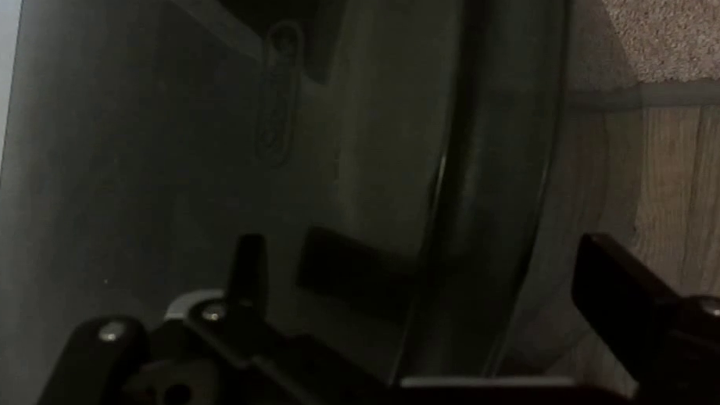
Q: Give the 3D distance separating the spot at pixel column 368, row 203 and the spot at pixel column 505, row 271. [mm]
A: The estimated distance from the spot at pixel column 505, row 271 to the spot at pixel column 368, row 203 is 43mm.
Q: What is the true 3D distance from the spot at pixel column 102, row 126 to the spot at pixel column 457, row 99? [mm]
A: Measured in 3D, the distance from the spot at pixel column 102, row 126 to the spot at pixel column 457, row 99 is 166mm.
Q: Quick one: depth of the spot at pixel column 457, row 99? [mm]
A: The camera depth at the spot at pixel column 457, row 99 is 156mm.
